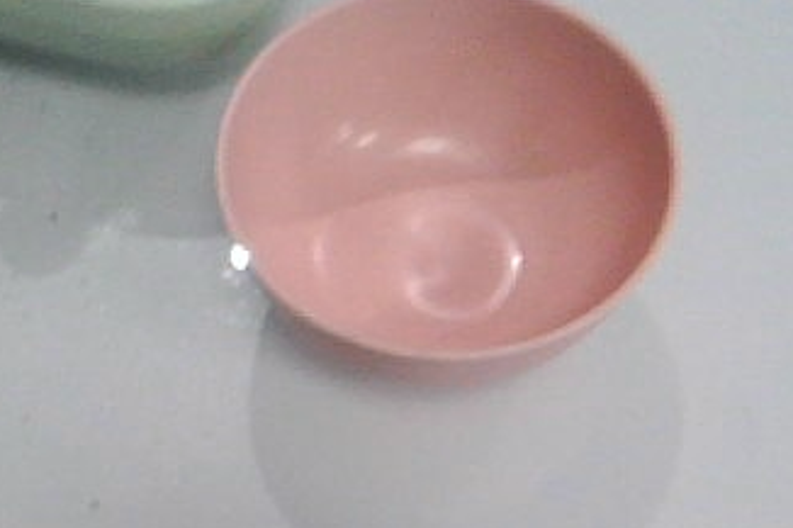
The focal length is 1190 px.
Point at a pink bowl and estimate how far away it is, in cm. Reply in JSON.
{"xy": [446, 164], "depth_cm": 39.5}
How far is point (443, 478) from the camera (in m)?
0.369
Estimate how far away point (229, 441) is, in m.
0.374
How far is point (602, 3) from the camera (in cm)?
45.6
